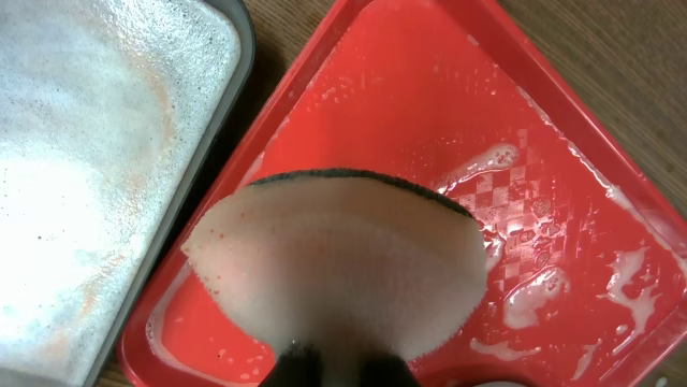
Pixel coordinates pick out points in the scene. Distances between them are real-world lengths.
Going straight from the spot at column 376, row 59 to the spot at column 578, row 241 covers 8.2 in.
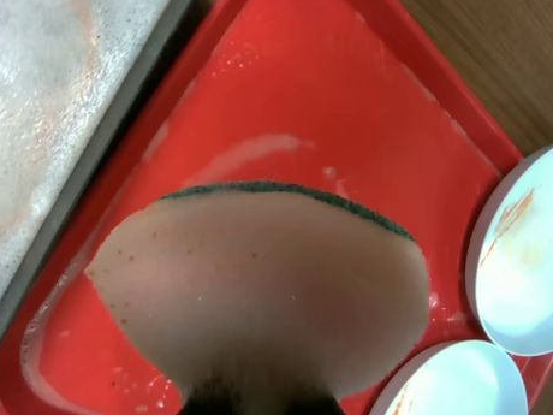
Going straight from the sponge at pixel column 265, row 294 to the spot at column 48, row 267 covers 5.8 in.
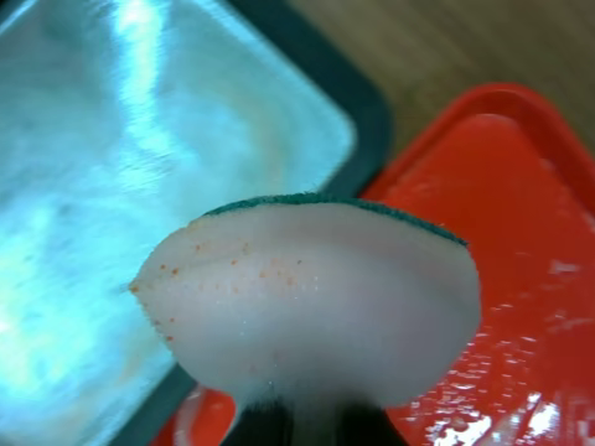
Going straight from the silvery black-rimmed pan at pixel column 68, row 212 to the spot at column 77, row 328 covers 2.3 in.
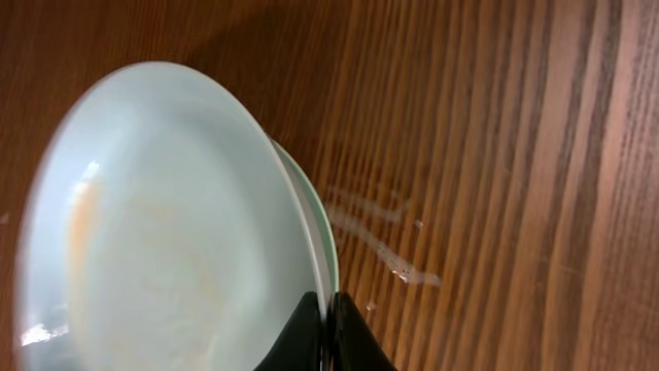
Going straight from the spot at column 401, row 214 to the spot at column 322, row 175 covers 1.9 in.
